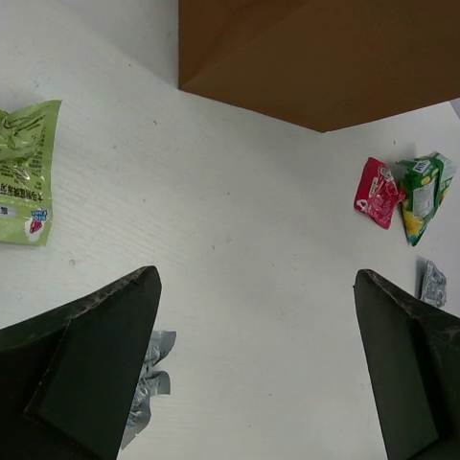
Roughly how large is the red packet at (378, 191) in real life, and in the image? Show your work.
Actual size ≈ 7.0 cm
Endpoints: (367, 214), (389, 172)
Size in pixels = √((389 − 367)² + (214 − 172)²) = 47 px
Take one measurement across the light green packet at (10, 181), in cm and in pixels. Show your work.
Actual size ≈ 7.8 cm
Endpoints: (6, 240), (15, 111)
Size in pixels = √((15 − 6)² + (240 − 111)²) = 129 px
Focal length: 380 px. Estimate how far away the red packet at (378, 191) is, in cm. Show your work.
Distance from the camera = focal length × actual size / size in pixels = 380 × 7.0 / 47 = 56.6 cm
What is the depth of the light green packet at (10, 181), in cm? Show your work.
Distance from the camera = focal length × actual size / size in pixels = 380 × 7.8 / 129 = 23.0 cm
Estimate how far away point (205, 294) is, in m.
0.348
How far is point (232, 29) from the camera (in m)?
0.282
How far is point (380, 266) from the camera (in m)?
0.572
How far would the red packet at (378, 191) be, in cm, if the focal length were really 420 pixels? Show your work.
Distance from the camera = focal length × actual size / size in pixels = 420 × 7.0 / 47 = 62.6 cm
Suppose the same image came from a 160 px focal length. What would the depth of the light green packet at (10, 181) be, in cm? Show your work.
Distance from the camera = focal length × actual size / size in pixels = 160 × 7.8 / 129 = 9.7 cm
